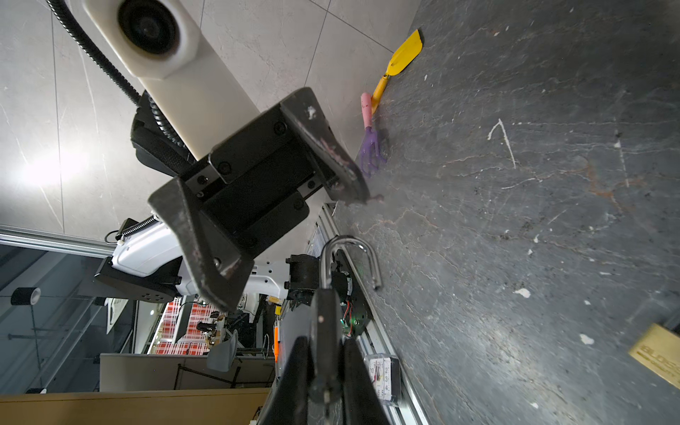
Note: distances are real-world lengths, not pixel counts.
**Question:** How far off is point (120, 157) from point (60, 144)? Tell me briefly.
**Answer:** roughly 11.7 centimeters

**Question:** How far off is point (329, 101) from point (362, 52)? Tell me briefly.
**Answer:** roughly 13.8 centimeters

**Question:** How far off is point (275, 15) from point (458, 202)? Tell me briefly.
**Answer:** roughly 55.3 centimeters

**Question:** What's the z-distance of point (120, 157) from the camera? Tell me briefly.
**Answer:** Depth: 59.6 centimeters.

